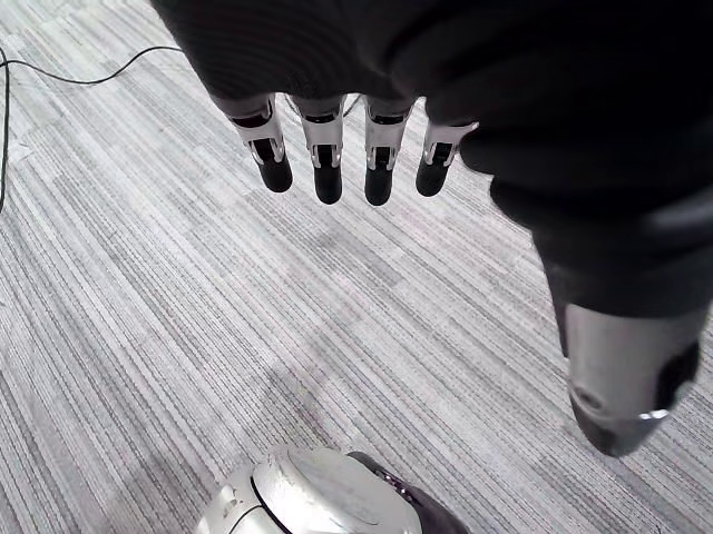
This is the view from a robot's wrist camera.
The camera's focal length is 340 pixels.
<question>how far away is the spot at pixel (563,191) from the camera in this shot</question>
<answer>Roughly 2.5 inches.</answer>
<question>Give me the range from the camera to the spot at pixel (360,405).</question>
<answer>It's roughly 19.3 inches from the lens.</answer>
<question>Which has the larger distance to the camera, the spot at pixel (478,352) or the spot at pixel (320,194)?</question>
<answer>That's the spot at pixel (478,352).</answer>
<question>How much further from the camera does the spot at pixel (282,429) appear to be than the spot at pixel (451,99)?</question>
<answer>Approximately 15.9 inches.</answer>
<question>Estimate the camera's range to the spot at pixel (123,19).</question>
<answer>It's roughly 39.6 inches from the lens.</answer>
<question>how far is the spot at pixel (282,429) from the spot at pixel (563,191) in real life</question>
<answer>My estimate is 19.2 inches.</answer>
